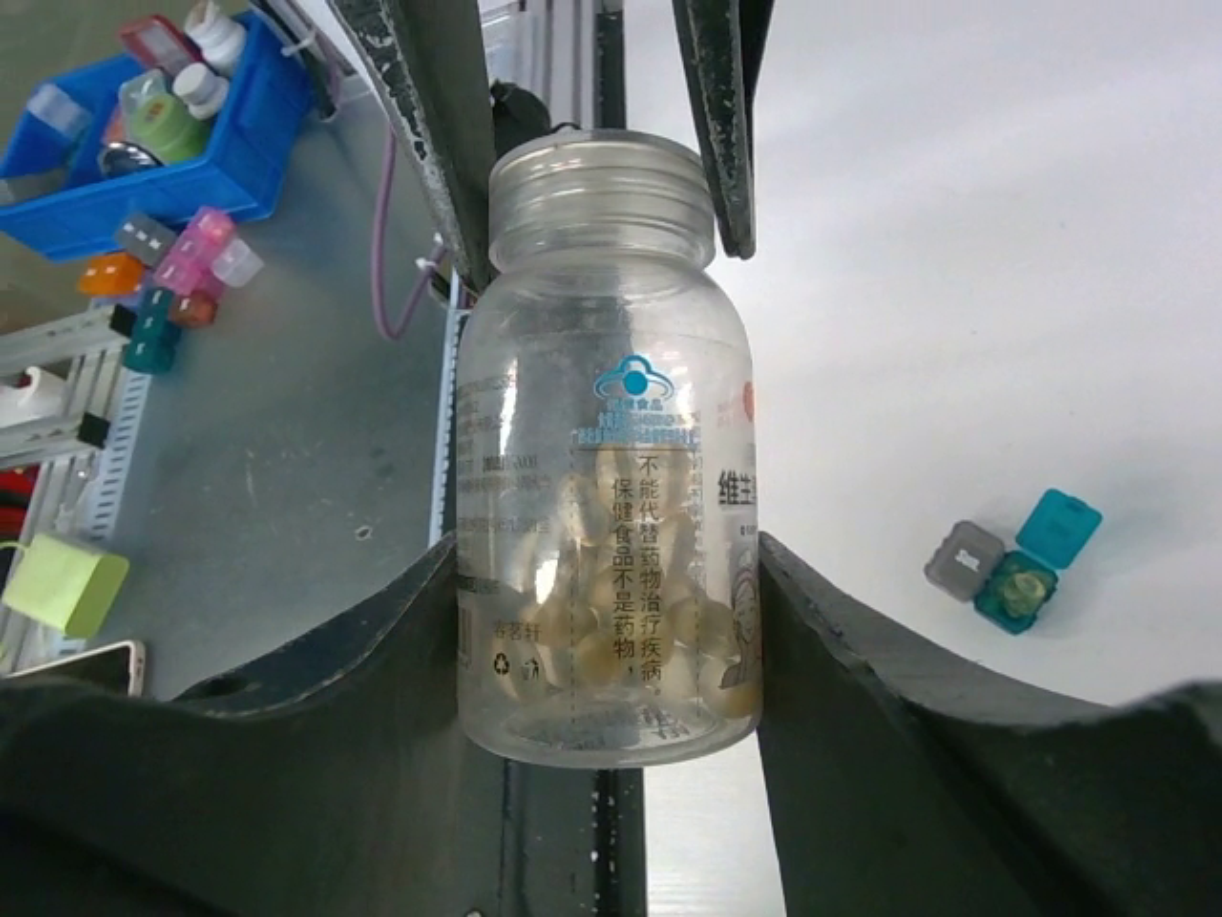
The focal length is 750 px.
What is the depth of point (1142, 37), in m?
0.498
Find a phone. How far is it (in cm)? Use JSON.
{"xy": [111, 667], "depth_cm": 58.8}
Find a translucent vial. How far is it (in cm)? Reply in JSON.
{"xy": [604, 402], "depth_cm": 10.9}
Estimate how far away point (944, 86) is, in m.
0.538
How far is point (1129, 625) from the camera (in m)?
0.382
